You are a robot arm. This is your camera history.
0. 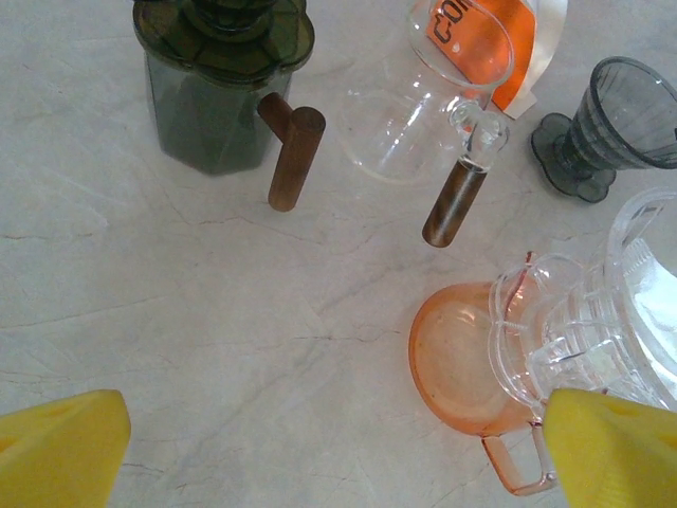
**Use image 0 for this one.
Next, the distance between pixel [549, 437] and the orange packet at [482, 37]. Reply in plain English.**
Around 0.374 m, point to point.

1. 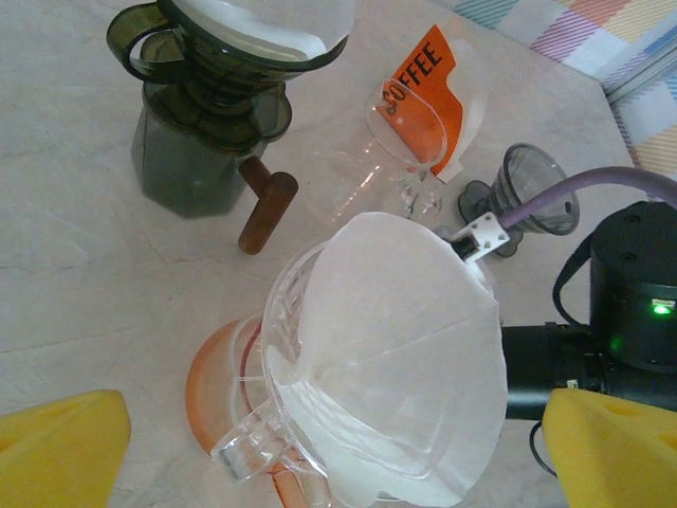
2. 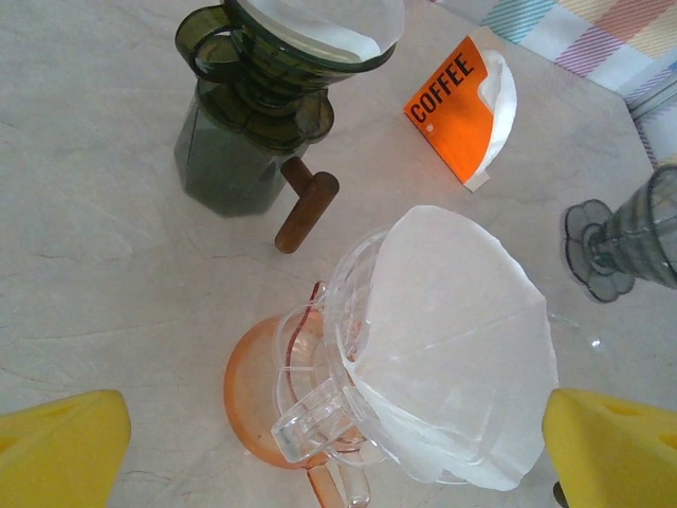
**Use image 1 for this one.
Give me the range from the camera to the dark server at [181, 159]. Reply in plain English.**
Maybe 0.263 m.

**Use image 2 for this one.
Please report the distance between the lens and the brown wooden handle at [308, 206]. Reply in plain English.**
The camera is 0.281 m from the brown wooden handle at [308, 206].

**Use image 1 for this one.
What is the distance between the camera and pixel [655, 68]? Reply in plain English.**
It's about 0.771 m away.

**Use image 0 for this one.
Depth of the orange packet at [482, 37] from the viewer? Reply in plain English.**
The orange packet at [482, 37] sits about 0.369 m away.

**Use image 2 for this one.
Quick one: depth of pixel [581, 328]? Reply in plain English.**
It's 0.476 m away.

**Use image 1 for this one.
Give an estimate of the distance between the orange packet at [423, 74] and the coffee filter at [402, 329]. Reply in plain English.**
Best guess: 0.345 m.

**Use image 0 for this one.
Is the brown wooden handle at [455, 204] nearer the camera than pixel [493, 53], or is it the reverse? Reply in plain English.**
The brown wooden handle at [455, 204] is in front.

